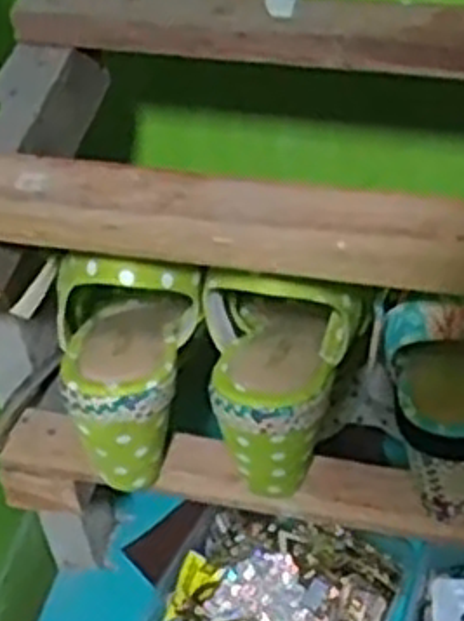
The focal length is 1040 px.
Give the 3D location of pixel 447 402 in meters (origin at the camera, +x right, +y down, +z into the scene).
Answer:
(0.120, 0.052, 0.575)

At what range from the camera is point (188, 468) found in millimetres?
604

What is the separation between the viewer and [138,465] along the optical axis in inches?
22.51

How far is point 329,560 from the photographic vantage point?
75.2 cm

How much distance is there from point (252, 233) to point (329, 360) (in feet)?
0.386

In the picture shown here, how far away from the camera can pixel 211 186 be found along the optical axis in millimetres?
476

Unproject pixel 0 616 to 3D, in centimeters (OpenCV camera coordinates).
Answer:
(-19.7, 26.1, 87.7)

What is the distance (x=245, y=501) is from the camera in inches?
23.55

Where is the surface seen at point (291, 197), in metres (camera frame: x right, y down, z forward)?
(0.026, -0.050, 0.465)

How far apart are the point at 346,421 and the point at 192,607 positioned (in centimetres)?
26.3

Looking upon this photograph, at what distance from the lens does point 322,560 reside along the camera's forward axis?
75.3 centimetres

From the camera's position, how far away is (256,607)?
28.59 inches

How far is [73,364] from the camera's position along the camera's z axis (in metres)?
0.553

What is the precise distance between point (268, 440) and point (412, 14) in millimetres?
238

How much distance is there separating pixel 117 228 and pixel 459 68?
8.17 inches

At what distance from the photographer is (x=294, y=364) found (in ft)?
1.797
